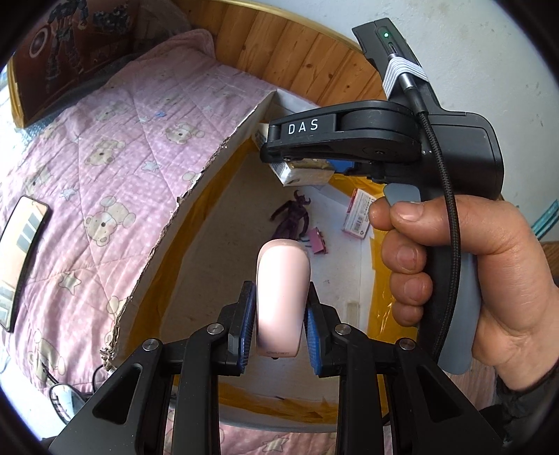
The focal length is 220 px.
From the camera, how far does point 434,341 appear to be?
0.270 ft

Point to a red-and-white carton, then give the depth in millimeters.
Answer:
(360, 214), 310 millimeters

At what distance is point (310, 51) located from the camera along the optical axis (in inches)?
16.86

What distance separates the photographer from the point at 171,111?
0.316 metres

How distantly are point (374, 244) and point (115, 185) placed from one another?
1.206 ft

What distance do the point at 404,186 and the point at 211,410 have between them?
0.134 meters

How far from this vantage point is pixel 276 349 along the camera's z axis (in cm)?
9.5

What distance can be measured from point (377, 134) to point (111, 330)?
0.248 m

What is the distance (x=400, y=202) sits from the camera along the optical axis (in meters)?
0.099

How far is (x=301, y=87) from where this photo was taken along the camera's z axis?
1.720 ft

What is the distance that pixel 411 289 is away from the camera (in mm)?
95

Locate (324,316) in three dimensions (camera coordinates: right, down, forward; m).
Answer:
(0.021, 0.038, 0.091)

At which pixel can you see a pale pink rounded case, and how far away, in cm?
[283,298], 9.0 cm

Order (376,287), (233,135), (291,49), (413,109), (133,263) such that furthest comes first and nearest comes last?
(291,49) → (376,287) → (133,263) → (233,135) → (413,109)

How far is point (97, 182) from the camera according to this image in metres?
0.204

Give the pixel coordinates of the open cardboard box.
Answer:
(196, 196)

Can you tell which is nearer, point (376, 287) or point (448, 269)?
point (448, 269)

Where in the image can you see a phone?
(21,256)

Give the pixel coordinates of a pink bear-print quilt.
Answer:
[105,158]

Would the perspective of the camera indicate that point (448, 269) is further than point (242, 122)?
No

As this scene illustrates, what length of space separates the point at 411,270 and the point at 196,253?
0.649 ft

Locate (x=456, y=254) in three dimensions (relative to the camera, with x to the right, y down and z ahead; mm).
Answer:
(80, 10, 71)
